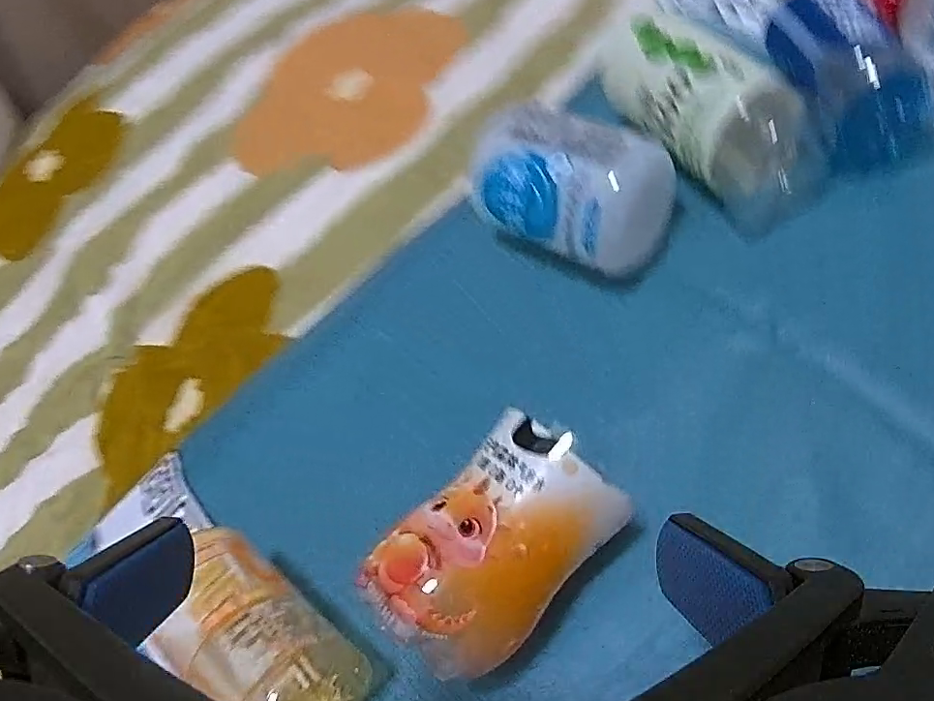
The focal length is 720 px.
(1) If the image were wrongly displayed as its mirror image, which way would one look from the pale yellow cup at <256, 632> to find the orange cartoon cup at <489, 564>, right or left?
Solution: left
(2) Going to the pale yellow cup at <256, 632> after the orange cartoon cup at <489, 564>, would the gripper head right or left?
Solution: left
